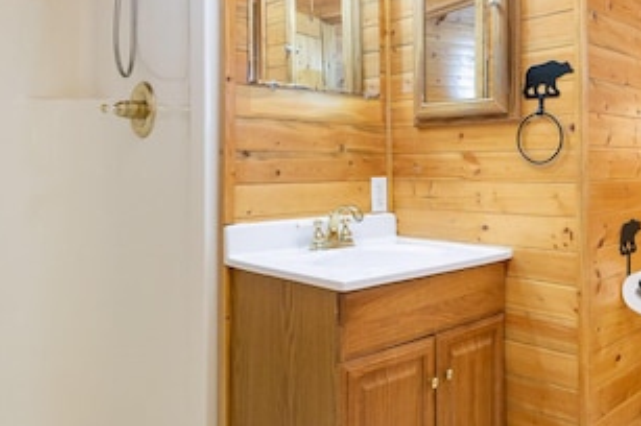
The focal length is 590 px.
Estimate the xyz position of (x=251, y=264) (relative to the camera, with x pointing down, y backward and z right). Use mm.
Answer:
(135, -1575, -170)

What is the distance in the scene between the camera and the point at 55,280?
235 cm

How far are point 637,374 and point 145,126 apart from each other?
5.73 feet

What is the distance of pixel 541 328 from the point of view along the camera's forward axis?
62.6 inches

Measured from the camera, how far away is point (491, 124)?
1711 mm

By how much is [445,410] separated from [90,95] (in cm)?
176

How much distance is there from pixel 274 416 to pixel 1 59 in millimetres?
1653

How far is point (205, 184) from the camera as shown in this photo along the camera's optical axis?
5.52 ft

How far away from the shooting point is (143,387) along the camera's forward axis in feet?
6.62

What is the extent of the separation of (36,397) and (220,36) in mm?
1527

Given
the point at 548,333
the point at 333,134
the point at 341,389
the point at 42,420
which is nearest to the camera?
the point at 341,389

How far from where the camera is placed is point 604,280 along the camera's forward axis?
155cm

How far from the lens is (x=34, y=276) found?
7.63 ft

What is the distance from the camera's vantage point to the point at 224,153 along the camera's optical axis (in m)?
1.68

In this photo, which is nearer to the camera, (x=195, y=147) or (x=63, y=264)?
(x=195, y=147)

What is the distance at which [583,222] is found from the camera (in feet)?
4.88

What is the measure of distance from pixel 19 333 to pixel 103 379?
357 millimetres

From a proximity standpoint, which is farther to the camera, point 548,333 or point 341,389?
point 548,333

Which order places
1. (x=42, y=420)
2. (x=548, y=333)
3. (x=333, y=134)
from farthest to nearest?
(x=42, y=420), (x=333, y=134), (x=548, y=333)

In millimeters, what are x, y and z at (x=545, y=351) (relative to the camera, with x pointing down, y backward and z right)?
(392, -1580, 638)

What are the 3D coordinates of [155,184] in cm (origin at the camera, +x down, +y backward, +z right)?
(-9, -195, -51)

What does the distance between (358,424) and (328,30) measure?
1.20 m

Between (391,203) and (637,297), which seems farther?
(391,203)
